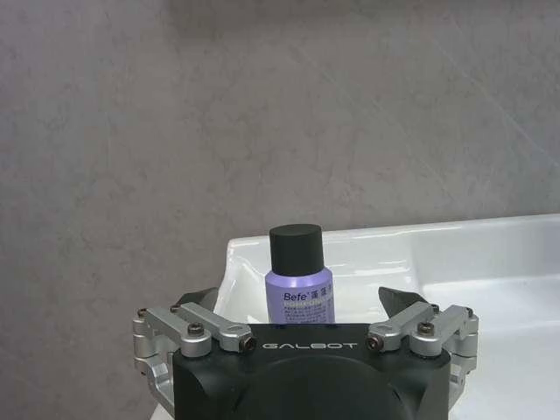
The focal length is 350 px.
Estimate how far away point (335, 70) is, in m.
0.398
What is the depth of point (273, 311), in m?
0.219
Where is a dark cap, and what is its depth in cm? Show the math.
Location: (296, 244)
Endpoints: (270, 251), (322, 248)
Span in the image = √((322 - 270)² + (251 - 248)²) = 52 px
Physical span ≈ 3.2 cm
Distance from the camera = focal length · physical span / span in the image = 350 · 3.2 / 52 = 21.5 cm
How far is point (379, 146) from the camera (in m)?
0.412
